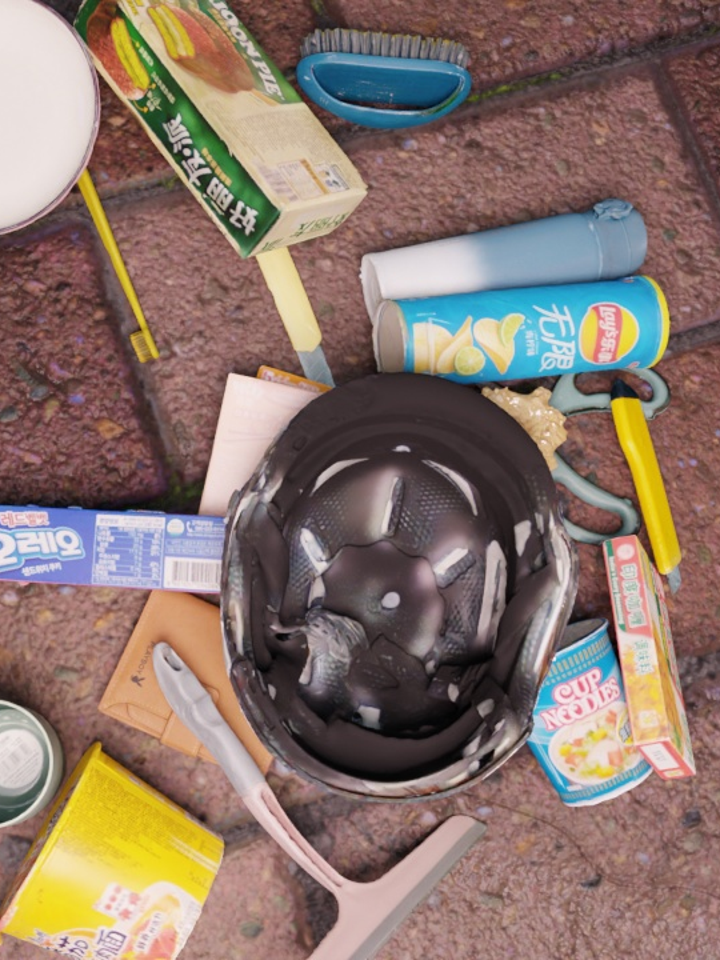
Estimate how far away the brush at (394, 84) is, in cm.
99.5
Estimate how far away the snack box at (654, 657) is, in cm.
86.5
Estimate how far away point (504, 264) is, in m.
0.92
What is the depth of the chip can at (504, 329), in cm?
91.8
